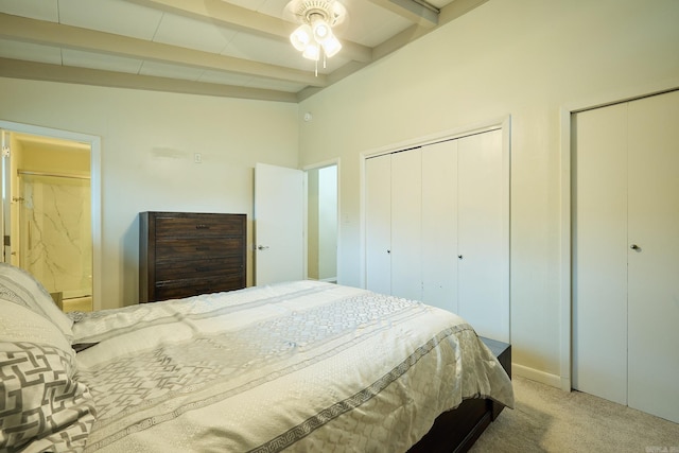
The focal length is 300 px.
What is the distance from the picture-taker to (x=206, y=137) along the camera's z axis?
12.2ft

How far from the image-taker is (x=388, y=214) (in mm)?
3311

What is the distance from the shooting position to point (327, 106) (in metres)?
4.02

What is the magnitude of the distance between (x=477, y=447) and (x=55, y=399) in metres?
1.79

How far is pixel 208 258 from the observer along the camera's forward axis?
126 inches

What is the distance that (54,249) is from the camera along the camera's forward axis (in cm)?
455

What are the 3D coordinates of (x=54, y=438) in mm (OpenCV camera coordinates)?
(-586, 436, 619)

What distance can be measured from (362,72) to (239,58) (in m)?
1.38

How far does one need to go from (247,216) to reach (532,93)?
10.9 feet

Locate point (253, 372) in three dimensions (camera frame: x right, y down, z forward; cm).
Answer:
(-28, 47, 97)

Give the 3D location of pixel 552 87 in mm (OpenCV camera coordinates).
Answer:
(1546, -1010, 2189)

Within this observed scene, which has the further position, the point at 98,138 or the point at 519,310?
the point at 98,138

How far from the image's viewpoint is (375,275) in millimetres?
3461

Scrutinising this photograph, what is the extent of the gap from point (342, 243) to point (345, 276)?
0.41 metres

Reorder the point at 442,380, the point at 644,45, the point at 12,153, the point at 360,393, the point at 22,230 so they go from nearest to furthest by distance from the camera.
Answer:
the point at 360,393
the point at 442,380
the point at 644,45
the point at 12,153
the point at 22,230

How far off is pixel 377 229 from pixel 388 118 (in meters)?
1.23

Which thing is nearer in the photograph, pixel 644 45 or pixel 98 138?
pixel 644 45

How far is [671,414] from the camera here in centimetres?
178

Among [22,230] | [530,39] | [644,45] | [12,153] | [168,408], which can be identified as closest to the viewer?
[168,408]

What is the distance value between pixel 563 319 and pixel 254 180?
3601 millimetres

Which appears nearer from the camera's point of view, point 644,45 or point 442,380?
point 442,380

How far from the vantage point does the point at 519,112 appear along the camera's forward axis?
2344 millimetres

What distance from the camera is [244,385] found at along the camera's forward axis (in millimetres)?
897
